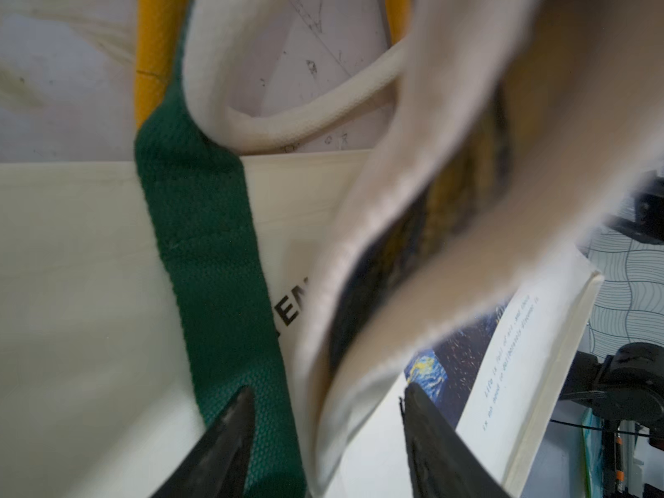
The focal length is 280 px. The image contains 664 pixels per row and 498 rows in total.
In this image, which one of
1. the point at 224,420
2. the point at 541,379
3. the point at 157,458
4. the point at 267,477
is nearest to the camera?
the point at 224,420

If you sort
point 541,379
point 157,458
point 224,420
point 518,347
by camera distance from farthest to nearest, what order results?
point 541,379
point 518,347
point 157,458
point 224,420

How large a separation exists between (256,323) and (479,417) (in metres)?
0.215

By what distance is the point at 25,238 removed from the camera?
0.249 feet

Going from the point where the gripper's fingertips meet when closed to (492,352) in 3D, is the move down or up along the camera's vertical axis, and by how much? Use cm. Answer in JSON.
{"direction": "down", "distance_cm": 3.5}

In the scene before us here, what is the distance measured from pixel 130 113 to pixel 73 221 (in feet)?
0.187

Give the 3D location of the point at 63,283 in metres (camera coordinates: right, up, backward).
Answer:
(-0.079, -0.010, -0.082)

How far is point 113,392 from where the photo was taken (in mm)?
91

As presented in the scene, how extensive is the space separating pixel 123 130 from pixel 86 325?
75 mm

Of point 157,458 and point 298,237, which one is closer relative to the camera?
point 157,458

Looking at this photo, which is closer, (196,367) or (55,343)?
(55,343)

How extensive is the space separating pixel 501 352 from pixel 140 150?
0.292m

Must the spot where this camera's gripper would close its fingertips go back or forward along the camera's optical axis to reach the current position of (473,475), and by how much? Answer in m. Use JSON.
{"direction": "back", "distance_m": 0.035}

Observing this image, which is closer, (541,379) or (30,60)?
(30,60)

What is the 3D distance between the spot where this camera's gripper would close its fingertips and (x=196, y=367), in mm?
52

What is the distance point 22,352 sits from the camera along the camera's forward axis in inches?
3.06

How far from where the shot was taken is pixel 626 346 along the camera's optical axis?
34.3 centimetres

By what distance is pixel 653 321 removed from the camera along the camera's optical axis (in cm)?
54.1

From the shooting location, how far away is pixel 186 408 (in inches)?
4.13

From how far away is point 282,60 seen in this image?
0.507 feet

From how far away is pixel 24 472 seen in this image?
0.265 feet

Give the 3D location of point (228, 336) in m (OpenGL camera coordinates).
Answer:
(-0.042, -0.033, -0.114)

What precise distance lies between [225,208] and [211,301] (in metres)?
0.035

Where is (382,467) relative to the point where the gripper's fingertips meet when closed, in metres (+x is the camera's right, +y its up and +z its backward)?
(0.032, -0.079, -0.081)

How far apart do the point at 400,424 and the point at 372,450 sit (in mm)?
27

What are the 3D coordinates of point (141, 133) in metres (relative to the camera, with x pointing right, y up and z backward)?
(-0.064, 0.037, -0.092)

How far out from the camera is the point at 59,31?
0.331ft
